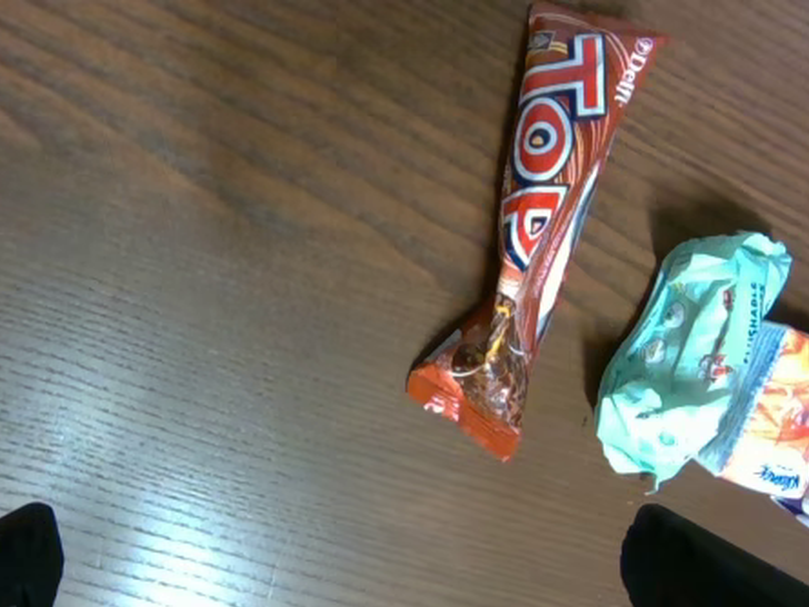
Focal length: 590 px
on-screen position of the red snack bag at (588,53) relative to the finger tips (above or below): above
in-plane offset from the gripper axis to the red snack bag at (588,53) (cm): 9 right, 7 up
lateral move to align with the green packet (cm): 14 right
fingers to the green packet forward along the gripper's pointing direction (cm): 14
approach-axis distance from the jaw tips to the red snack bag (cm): 16
